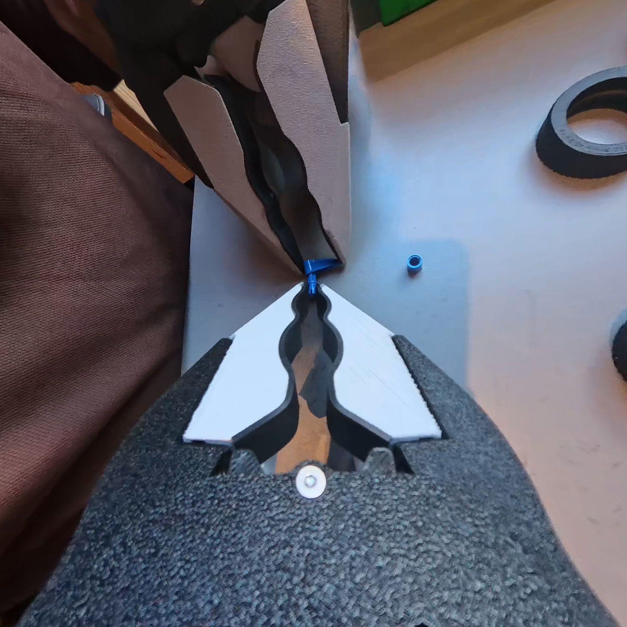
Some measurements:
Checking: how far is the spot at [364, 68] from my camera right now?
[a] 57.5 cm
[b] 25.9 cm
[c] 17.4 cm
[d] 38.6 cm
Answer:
c
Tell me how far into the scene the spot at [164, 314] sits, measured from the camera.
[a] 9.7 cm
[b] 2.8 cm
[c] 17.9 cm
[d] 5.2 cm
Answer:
c
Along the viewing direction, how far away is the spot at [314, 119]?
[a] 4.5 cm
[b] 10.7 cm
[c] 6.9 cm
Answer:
b
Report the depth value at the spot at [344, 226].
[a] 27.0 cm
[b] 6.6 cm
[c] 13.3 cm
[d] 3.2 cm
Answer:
c
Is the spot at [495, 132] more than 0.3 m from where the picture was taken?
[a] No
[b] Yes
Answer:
a
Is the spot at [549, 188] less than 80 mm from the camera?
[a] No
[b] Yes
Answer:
a
